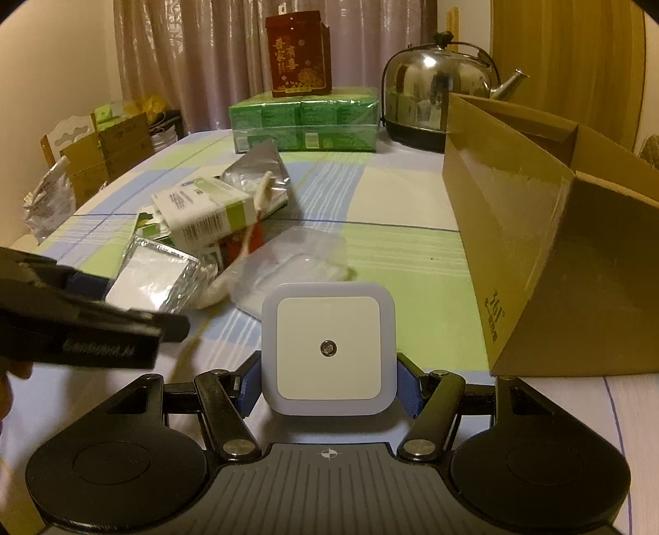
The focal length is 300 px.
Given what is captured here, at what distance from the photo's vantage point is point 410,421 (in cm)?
14.9

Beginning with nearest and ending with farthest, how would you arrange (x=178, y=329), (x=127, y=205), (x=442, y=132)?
(x=178, y=329), (x=127, y=205), (x=442, y=132)

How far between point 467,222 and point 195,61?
1.685m

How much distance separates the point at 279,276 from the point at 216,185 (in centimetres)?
11.2

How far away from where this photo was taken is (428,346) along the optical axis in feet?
0.615

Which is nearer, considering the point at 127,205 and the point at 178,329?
the point at 178,329

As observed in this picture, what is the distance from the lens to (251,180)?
0.965 feet

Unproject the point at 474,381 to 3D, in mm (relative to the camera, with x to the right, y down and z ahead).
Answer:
(88, 58, 164)

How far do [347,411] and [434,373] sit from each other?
41 millimetres

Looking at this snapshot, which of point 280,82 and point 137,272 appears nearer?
point 137,272

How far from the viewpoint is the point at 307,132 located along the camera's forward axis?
0.476m

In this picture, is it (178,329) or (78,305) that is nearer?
(78,305)

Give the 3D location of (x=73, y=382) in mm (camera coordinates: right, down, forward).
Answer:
(-188, 72, 161)

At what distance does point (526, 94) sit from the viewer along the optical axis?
1.631 ft

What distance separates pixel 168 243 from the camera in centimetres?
25.5

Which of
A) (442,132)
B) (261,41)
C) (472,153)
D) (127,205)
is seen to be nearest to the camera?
(472,153)

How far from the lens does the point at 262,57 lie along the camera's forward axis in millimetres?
1155

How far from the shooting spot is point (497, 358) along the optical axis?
0.156 meters

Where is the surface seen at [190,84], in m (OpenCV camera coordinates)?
(-0.739, -1.078, 1.282)

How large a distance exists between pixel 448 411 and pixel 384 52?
5.003 ft

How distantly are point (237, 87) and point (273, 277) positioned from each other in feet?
4.754

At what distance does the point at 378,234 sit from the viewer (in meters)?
0.293

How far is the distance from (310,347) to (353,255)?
0.502 ft
